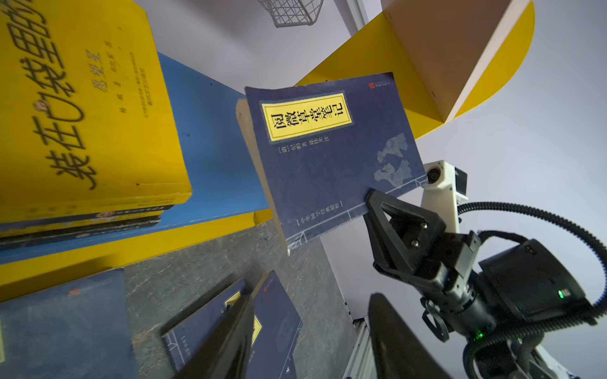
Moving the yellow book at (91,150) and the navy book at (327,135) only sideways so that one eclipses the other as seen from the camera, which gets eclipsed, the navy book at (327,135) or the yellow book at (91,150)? The navy book.
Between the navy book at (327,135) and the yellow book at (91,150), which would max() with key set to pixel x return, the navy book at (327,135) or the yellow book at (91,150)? The navy book.
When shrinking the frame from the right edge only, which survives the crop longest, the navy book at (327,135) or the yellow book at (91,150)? The yellow book.
